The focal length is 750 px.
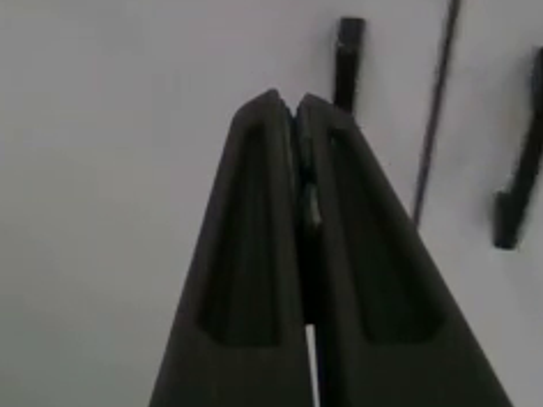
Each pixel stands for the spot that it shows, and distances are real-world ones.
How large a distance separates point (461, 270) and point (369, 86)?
137mm

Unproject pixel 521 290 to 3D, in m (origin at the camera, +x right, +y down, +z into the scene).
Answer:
(0.139, 0.049, 0.431)

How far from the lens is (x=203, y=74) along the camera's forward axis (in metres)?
0.357

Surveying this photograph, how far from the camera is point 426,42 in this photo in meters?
0.326

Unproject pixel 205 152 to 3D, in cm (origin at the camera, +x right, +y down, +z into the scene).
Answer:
(-3.6, -2.7, 39.4)

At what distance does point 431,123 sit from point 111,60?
6.23 inches

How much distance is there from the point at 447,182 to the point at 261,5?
0.443ft

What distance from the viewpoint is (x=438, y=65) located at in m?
0.336

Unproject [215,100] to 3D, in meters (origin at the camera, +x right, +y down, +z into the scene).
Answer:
(-0.029, -0.051, 0.366)

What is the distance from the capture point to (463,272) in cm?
42.9

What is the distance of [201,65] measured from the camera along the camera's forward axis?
352 millimetres

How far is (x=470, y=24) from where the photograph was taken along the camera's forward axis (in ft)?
1.042

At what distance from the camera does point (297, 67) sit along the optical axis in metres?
0.345

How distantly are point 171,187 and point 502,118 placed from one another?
7.07 inches

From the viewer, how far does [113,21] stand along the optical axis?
1.121 feet

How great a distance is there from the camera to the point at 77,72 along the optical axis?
367 millimetres

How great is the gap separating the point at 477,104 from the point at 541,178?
55 millimetres
